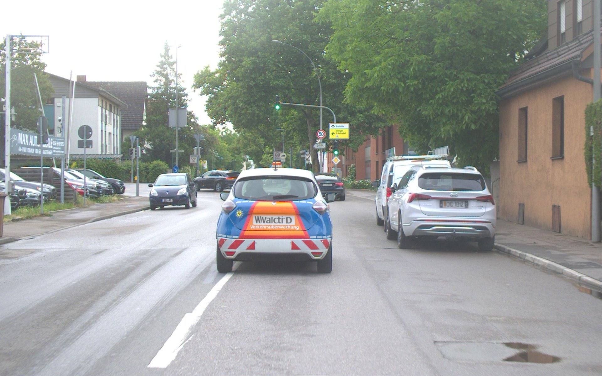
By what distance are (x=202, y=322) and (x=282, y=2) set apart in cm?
6585

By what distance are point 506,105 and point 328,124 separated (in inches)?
1817

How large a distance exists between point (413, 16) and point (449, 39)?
1930mm

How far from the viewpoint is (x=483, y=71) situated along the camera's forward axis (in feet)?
108

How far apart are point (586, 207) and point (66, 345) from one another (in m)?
16.1

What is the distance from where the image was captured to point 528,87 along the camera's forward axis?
93.2 ft

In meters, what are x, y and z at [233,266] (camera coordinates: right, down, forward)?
(-0.92, 1.14, 15.02)

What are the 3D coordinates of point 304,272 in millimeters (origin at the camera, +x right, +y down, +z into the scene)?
(88, 1291, 15818)

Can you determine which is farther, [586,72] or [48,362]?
[586,72]

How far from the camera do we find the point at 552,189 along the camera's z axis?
26.8 meters

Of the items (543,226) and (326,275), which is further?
(543,226)

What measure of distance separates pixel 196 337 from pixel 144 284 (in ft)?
15.9

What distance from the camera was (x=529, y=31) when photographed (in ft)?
105

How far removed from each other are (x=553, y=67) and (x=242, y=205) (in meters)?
13.0

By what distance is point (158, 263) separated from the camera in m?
17.9

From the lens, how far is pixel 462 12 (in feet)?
104

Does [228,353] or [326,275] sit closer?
[228,353]

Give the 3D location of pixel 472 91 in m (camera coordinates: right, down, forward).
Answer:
(5.06, -2.67, 31.28)

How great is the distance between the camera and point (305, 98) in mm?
72484

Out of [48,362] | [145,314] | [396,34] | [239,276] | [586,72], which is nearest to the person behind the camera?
[48,362]

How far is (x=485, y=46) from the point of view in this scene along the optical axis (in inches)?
1225

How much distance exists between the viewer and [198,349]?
9099mm

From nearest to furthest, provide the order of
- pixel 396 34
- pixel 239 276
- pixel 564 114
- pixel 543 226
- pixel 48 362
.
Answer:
pixel 48 362 < pixel 239 276 < pixel 564 114 < pixel 543 226 < pixel 396 34
